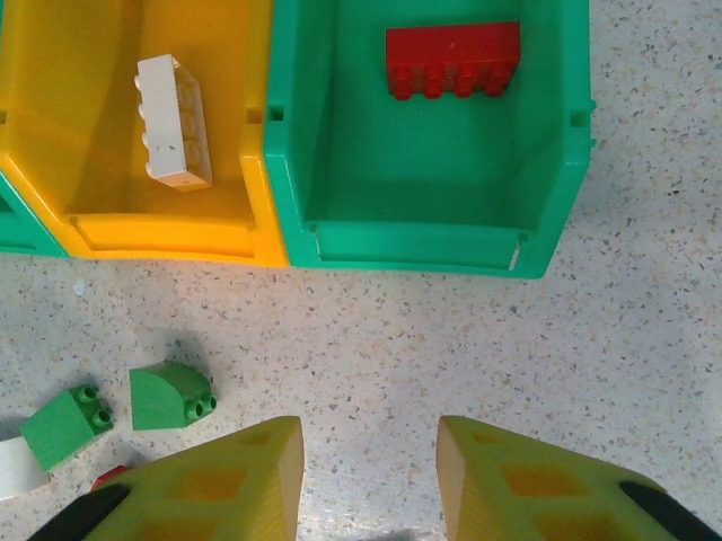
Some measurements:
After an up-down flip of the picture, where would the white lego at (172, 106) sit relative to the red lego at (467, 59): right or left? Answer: Left.
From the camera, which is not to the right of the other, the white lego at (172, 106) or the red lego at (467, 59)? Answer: The white lego.
